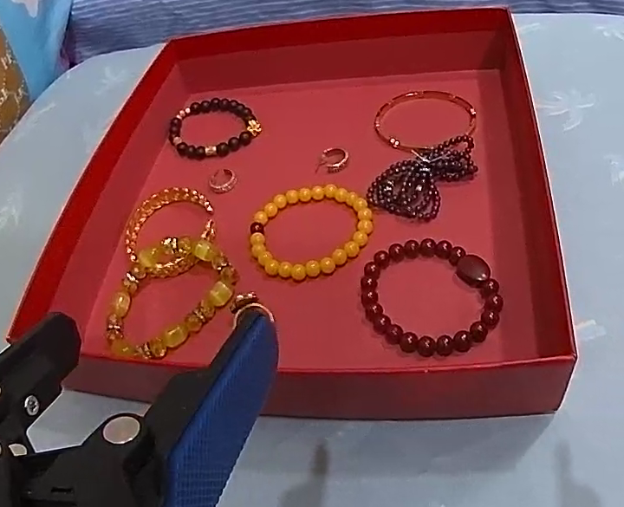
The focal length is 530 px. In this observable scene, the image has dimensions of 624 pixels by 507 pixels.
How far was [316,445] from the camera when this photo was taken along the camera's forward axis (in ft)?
0.69

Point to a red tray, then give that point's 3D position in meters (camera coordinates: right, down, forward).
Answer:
(331, 388), at (0.005, 0.047, 0.186)

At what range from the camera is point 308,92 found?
35.4cm

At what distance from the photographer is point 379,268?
25.0 cm

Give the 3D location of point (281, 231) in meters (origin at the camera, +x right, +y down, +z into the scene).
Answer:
(-0.016, -0.011, 0.284)

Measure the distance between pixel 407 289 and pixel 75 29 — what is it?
49.7cm

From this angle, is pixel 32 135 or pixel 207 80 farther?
pixel 32 135

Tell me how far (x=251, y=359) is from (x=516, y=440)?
13.1cm

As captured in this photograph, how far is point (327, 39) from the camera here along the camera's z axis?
13.14 inches

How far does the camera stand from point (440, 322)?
0.748 feet

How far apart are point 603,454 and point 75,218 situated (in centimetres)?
27.2

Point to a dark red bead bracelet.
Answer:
[431, 295]

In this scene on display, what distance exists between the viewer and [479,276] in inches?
9.06

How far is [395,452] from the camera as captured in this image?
20.1 centimetres

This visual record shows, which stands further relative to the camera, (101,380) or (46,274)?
(46,274)

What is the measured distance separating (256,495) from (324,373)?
7.3 centimetres

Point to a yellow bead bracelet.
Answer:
(311, 232)

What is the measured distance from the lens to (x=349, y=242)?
26.2 cm

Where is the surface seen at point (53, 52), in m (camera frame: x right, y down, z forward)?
(-0.291, -0.195, 0.501)

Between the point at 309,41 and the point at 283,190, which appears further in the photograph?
the point at 309,41
